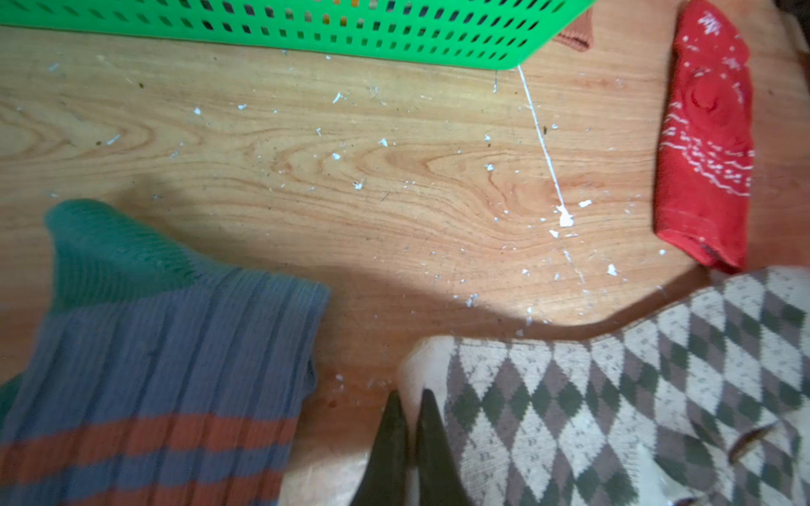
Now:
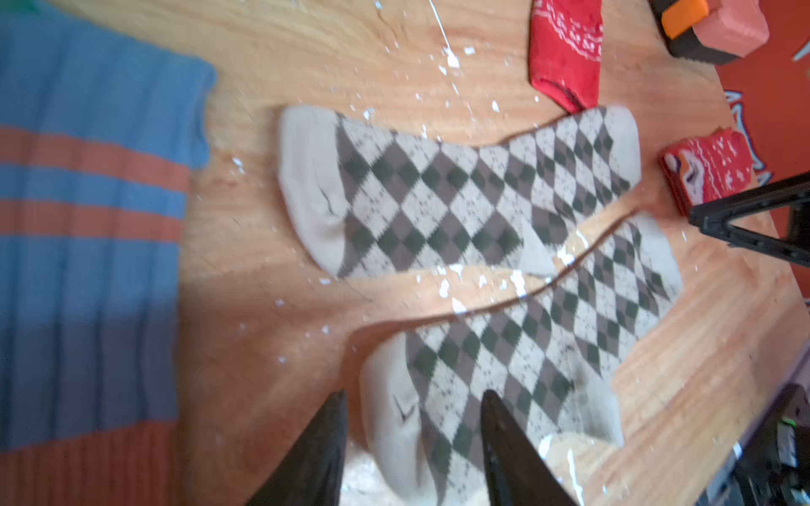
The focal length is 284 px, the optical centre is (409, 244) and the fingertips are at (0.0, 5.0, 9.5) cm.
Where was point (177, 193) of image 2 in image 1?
[284, 446]
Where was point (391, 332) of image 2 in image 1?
out of view
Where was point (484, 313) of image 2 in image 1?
out of view
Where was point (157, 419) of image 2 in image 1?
out of view
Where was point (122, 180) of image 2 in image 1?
[239, 454]
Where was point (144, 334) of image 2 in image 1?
out of view
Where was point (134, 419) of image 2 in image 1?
out of view
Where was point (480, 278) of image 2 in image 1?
out of view
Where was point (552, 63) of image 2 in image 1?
[686, 213]
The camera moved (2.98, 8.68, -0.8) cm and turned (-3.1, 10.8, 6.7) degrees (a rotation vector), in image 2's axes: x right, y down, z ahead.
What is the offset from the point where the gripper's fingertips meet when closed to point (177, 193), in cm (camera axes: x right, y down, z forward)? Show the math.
Same point in image 1: (284, 446)
Lens distortion: small
Corrected for the turn = (284, 446) rotated by (3.1, -10.8, -6.7) degrees = (247, 459)
Parallax in y = 459 − 193 = 266 px
Pixels from centre = 459 − 244 = 215 px
Depth = (focal length × move down − pixels from centre × move ahead) / parallax = (284 × 8.68 − 215 × (-0.8)) / 266 = (2465.12 − (-172)) / 266 = 2637.12 / 266 = 9.9 cm
Right of the camera = (x − centre x) × depth / focal length = (177 − 409) × 9.9 / 284 = -8.1 cm
Down from the camera = (y − centre y) × depth / focal length = (193 − 244) × 9.9 / 284 = -1.8 cm
Offset = (right, down, depth) − fingertips = (-8.1, -1.8, 9.9) − (0.0, 5.0, 9.5) = (-8.1, -6.8, 0.4) cm
Between the fingers? no
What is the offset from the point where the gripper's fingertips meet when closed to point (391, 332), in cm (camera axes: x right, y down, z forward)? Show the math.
Same point in image 1: out of view, so can't triangulate
Depth by eye ≈ 14.3 cm
Right of the camera ≈ -0.9 cm
Down from the camera ≈ 4.1 cm
Offset = (right, down, depth) − fingertips = (-0.9, 4.1, 14.3) − (0.0, 5.0, 9.5) = (-0.9, -0.9, 4.8) cm
Between the fingers? no
